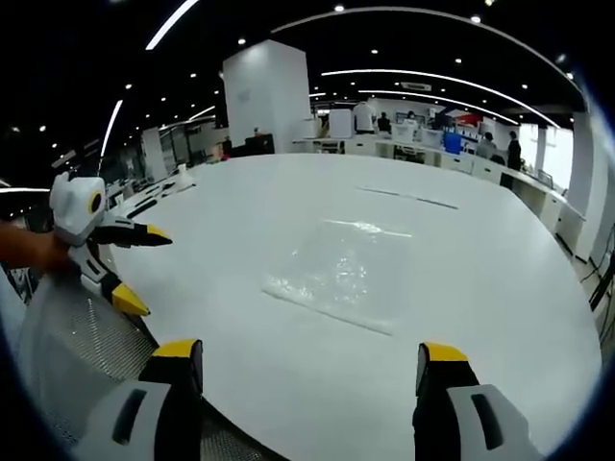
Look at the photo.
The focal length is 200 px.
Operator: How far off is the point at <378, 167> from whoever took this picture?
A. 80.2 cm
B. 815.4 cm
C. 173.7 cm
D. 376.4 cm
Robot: A
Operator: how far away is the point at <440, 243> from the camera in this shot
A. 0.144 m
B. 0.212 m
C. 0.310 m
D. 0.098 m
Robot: C
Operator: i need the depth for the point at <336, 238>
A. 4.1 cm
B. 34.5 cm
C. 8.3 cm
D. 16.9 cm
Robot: B
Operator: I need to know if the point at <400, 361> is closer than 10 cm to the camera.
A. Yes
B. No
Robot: B
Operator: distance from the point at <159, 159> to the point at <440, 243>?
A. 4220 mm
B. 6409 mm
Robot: B
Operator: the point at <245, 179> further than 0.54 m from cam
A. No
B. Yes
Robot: B
